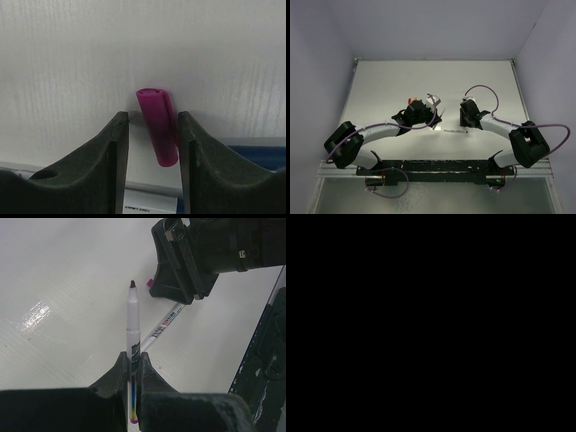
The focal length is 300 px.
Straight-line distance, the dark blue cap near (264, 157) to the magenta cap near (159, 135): 2.1 inches.
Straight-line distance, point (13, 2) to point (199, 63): 3.6 inches.
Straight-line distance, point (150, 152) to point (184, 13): 2.9 inches.
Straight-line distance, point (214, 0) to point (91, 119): 3.4 inches.
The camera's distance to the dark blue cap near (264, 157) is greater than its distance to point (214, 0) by 0.8 inches.
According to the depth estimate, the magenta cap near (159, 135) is 5.9 inches from the camera.
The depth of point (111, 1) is 5.2 inches.
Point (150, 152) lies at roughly 6.3 inches from the camera.
